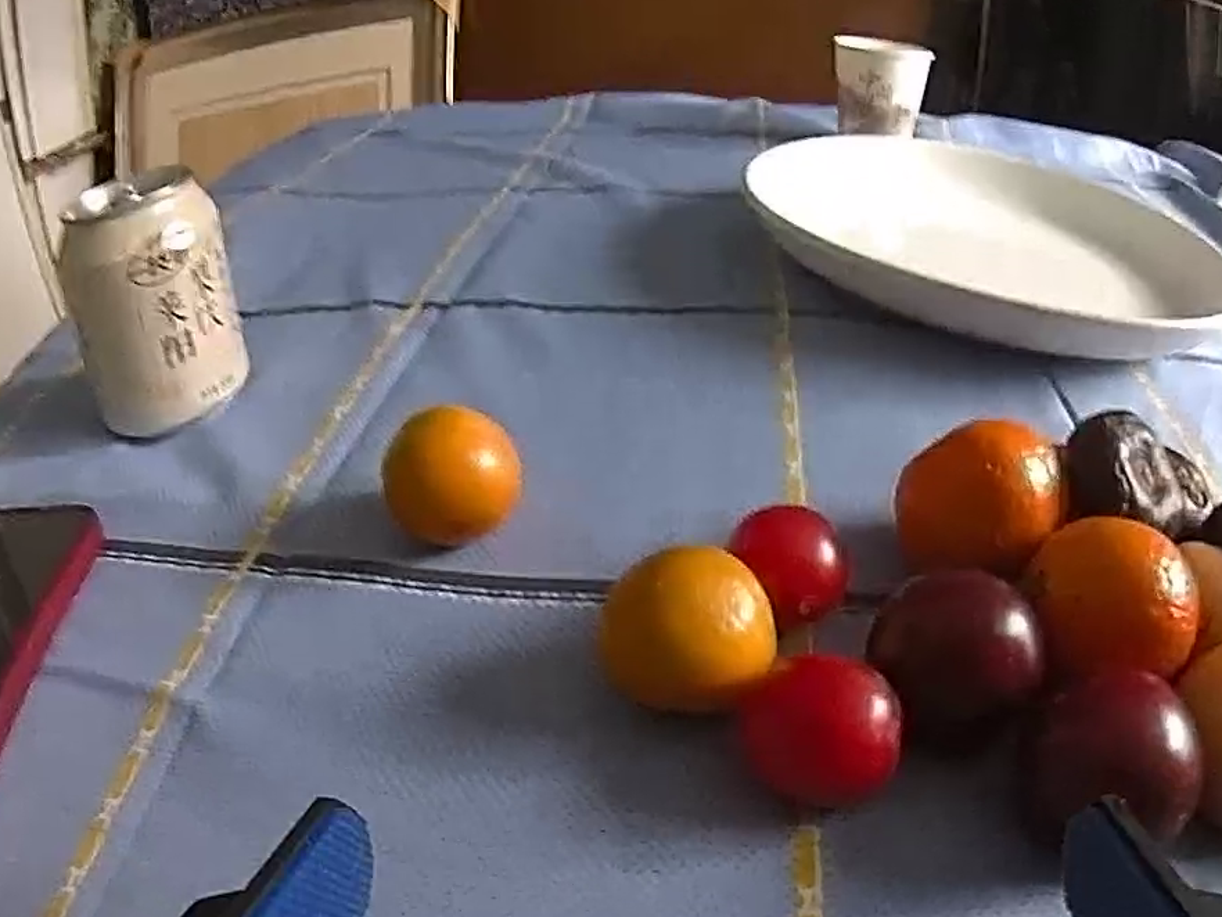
- After a vertical flip (top swapped with bottom), which half of the image would the part of the white plate at 977,244 be in, right or left?
A. left
B. right
- B
- Facing the lens head-on, would the paper cup be off to your left or right?
A. right
B. left
- B
- Measuring sideways from the paper cup, which edge of the frame, right or left, could a ruler reach only in the longest distance?
A. left
B. right
- A
- Someone ordered these by distance from the lens, farthest first: the small orange fruit at 446,468, then the paper cup. Is that correct or wrong?
A. wrong
B. correct
- A
- If the camera moved only as far as the small orange fruit at 446,468 is away, would it still fall short of the paper cup?
A. yes
B. no
- A
